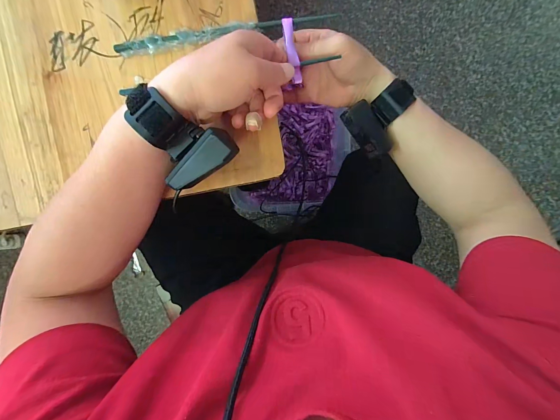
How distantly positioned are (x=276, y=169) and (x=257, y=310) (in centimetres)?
14.9

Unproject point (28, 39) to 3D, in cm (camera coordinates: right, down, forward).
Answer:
(-27.2, -18.5, 28.7)

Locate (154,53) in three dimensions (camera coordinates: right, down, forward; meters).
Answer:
(-0.135, -0.169, 0.284)

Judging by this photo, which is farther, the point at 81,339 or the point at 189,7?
the point at 189,7

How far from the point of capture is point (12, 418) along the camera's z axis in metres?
0.181

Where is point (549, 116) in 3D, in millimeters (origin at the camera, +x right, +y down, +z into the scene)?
(1045, -362, 1025)

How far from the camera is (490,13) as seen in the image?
1.034m

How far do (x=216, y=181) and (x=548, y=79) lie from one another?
1.412 m

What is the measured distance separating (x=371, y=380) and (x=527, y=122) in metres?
1.313

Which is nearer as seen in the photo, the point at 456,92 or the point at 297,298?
the point at 297,298

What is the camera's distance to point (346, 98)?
1.101 feet

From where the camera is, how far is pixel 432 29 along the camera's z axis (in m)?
1.024

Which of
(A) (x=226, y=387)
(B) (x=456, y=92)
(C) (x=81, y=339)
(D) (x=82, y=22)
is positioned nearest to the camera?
(A) (x=226, y=387)

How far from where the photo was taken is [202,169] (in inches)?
9.41

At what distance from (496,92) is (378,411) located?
128.8 centimetres

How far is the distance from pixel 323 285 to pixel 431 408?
12.0cm

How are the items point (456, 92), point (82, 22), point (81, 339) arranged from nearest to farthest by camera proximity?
point (81, 339) → point (82, 22) → point (456, 92)

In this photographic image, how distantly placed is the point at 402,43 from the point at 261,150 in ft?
3.417

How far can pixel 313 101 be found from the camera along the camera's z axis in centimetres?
36.4

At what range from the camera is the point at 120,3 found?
285 mm

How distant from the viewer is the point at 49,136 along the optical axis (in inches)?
11.45

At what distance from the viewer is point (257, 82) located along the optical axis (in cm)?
22.5

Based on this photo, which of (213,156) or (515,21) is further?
(515,21)
